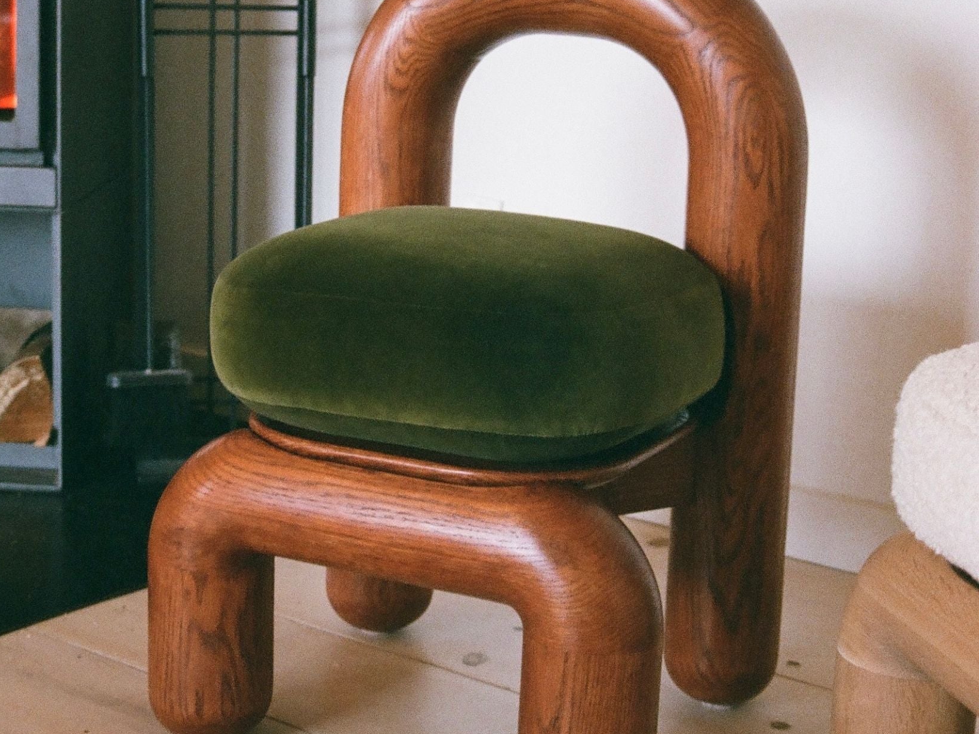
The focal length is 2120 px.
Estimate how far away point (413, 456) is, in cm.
176.7
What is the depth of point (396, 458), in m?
1.767
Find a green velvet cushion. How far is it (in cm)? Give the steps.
Location: (469, 331)
Edges: (211, 324), (723, 338)
Apparent span = √((723 − 211)² + (338 − 324)²) = 512 px
Physical span ≈ 41.4 cm
Distance = focal length × physical span / apparent span = 2120 × 41.4 / 512 = 171.4 cm
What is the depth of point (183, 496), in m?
1.838
